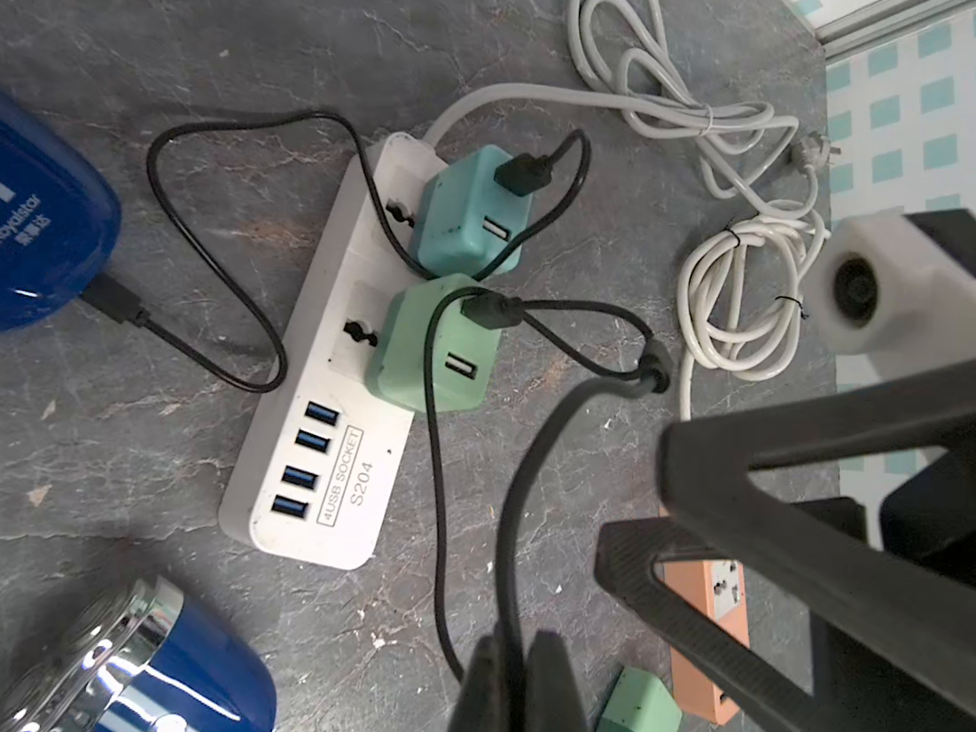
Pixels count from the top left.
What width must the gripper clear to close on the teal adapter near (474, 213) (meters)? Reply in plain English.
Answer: In reality, the teal adapter near (474, 213) is 0.041 m wide.
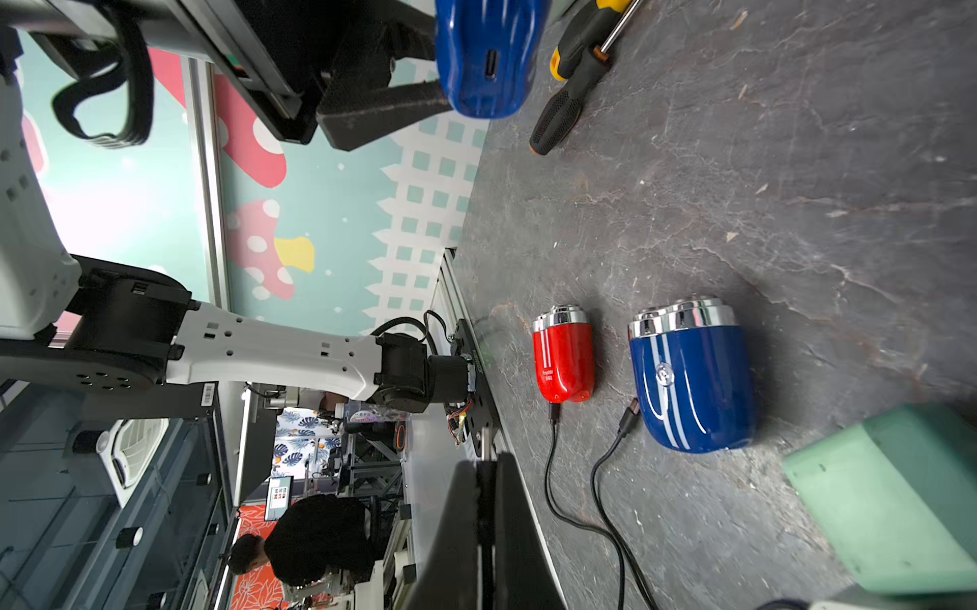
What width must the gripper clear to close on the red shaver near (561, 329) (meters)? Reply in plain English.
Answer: In reality, the red shaver near (561, 329) is 0.047 m wide.
